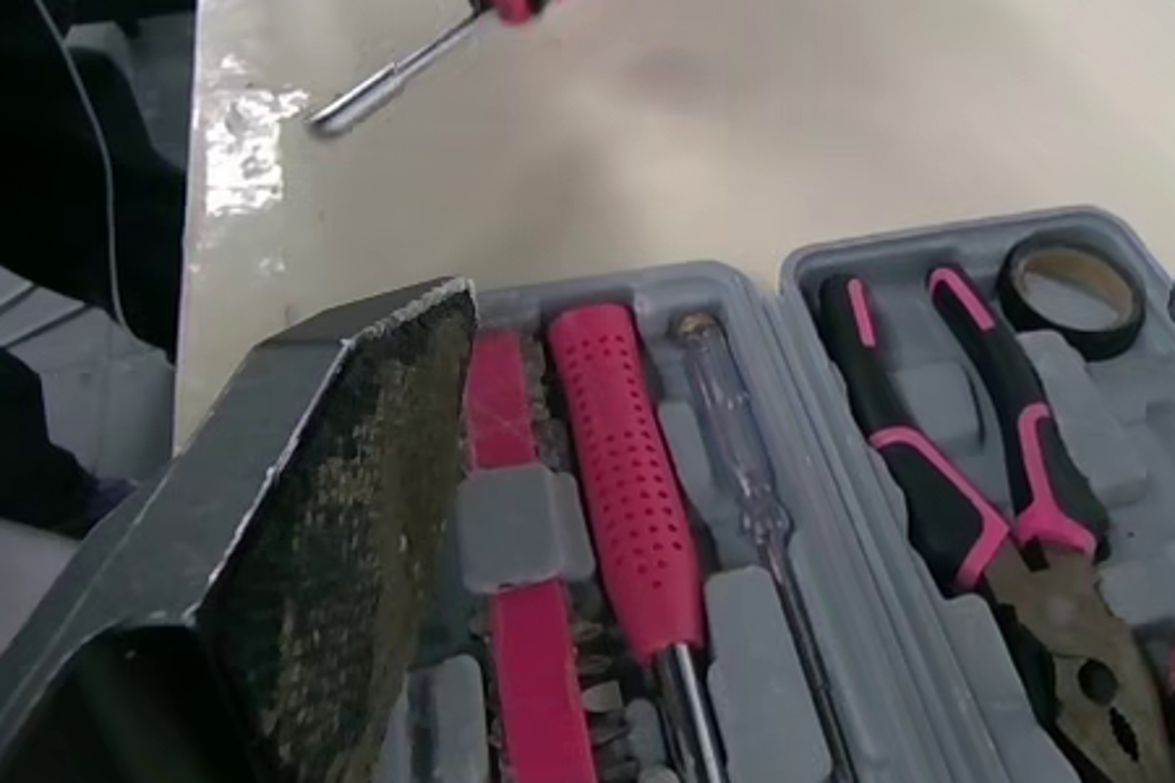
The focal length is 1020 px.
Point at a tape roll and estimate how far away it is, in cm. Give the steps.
Position in the image: (1061, 285)
Opposite edges: (1003, 264), (1142, 323)
Size in pixels = √((1142 - 1003)² + (323 - 264)²) = 151 px
Real size ≈ 4.3 cm
Distance = focal length × real size / size in pixels = 1020 × 4.3 / 151 = 29.0 cm
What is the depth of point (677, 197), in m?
0.346
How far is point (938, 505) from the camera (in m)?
0.245
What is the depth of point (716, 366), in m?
0.273
